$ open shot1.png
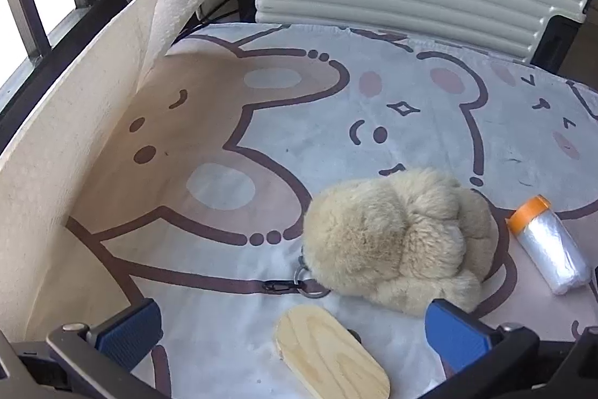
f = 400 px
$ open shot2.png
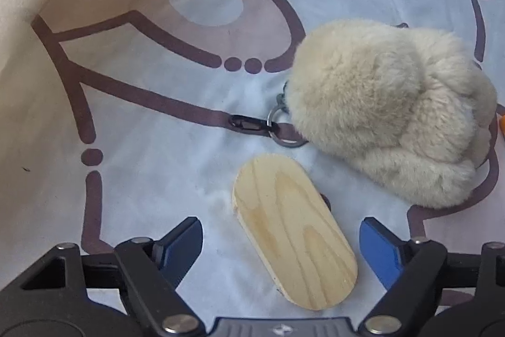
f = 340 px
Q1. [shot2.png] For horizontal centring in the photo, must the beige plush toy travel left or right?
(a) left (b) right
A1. a

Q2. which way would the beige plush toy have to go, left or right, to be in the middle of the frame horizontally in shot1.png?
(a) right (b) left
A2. b

